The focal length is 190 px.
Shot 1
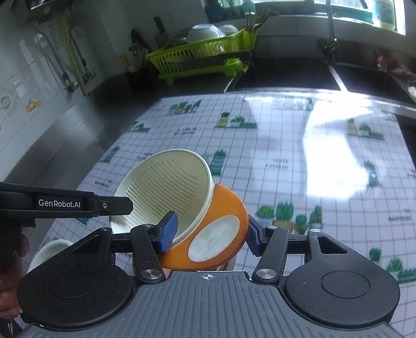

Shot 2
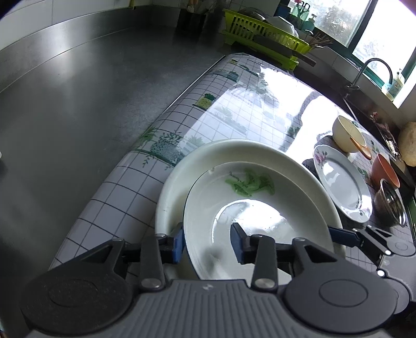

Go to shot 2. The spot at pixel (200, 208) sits 16.4 cm from the camera.
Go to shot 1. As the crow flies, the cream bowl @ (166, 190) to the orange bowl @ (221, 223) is 7.9 cm.
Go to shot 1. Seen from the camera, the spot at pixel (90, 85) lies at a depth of 90.4 cm.
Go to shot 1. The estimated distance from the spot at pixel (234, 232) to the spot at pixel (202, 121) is 38.8 cm.
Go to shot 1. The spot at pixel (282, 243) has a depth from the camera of 7.7 cm.
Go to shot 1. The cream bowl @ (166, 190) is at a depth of 18.0 cm.
